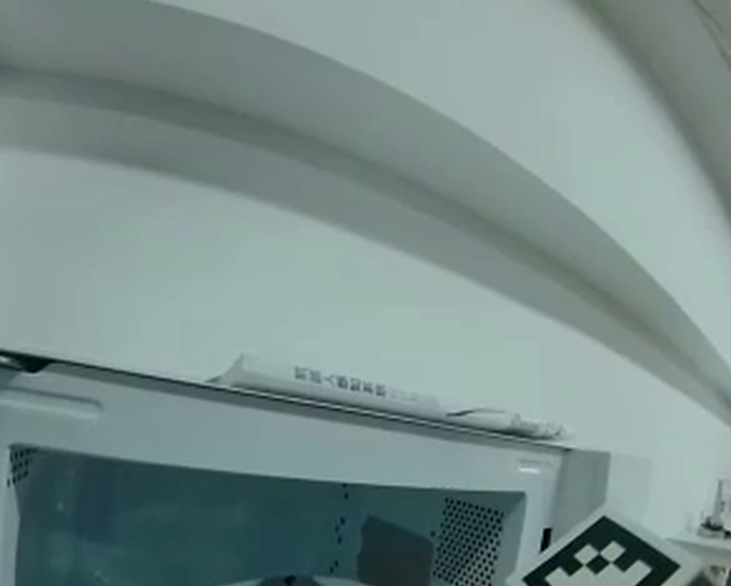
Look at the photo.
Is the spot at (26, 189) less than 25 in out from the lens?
Yes.
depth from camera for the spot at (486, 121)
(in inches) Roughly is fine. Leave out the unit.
25
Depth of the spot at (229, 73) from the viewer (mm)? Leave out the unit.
527
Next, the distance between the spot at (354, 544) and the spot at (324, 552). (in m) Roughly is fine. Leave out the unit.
0.05
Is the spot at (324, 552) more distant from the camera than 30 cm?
Yes.
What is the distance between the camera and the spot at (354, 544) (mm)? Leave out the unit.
345
